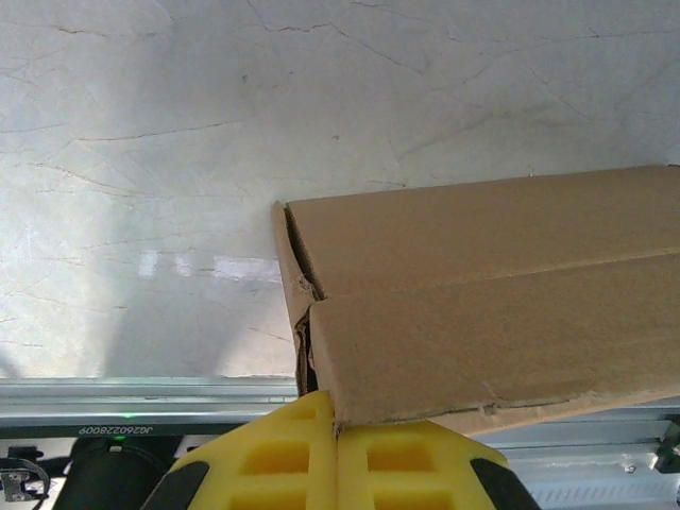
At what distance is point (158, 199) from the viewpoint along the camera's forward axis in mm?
245

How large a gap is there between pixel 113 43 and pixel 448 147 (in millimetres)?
198

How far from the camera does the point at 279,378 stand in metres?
0.310

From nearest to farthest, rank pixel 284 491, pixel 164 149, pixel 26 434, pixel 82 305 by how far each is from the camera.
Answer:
pixel 284 491 < pixel 164 149 < pixel 82 305 < pixel 26 434

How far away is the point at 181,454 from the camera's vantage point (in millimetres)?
309

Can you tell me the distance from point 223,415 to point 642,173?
1.134ft

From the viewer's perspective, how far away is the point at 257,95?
0.766ft

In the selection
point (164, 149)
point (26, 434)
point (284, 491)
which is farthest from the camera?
point (26, 434)

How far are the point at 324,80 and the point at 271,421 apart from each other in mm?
207

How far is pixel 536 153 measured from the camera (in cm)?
27.7

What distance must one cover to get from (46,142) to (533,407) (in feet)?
0.845

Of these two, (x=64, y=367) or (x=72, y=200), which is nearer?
(x=72, y=200)

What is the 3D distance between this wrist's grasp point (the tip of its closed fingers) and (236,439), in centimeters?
2.9

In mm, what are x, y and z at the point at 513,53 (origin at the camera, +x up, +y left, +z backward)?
(122, -109, -250)

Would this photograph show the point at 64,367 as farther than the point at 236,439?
Yes

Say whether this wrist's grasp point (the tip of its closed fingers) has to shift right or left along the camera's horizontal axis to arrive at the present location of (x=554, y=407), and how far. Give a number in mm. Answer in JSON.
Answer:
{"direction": "right", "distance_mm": 45}

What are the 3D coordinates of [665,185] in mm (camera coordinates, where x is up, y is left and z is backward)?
(43, -203, -252)

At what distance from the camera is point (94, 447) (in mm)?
286

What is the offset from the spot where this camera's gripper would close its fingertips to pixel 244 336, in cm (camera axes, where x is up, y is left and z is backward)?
(-2.0, 6.3, -19.8)

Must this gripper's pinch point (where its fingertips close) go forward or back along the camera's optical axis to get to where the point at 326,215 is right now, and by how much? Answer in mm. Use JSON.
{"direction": "forward", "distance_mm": 133}

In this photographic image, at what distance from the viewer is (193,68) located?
223 millimetres

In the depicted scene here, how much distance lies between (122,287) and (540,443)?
0.388 meters

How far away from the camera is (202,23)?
0.215 metres

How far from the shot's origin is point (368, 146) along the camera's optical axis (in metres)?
0.255

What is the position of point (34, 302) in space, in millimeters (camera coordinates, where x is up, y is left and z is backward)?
(-28, 185, -255)

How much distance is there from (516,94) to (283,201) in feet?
0.528

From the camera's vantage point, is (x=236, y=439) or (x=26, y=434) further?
(x=26, y=434)
